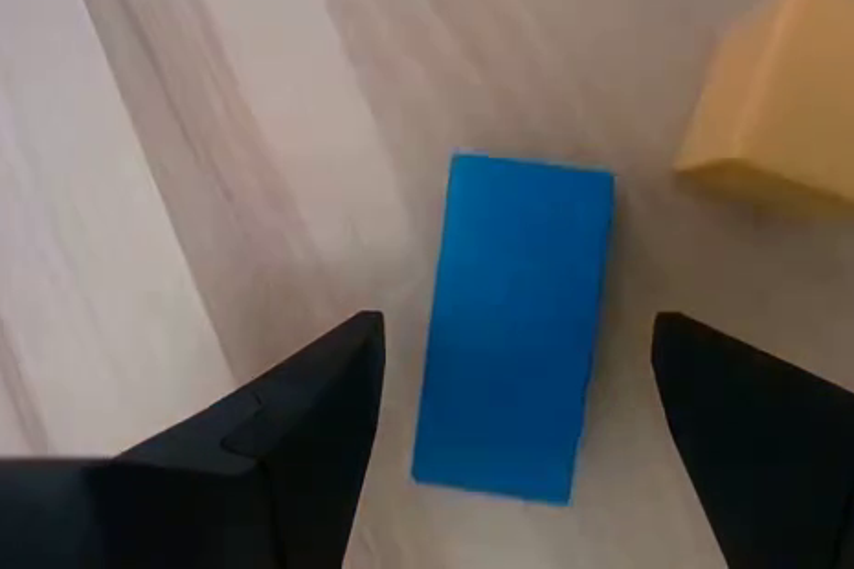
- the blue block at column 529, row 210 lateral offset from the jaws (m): right 0.001
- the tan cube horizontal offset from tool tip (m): right 0.045
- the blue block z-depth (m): 0.101
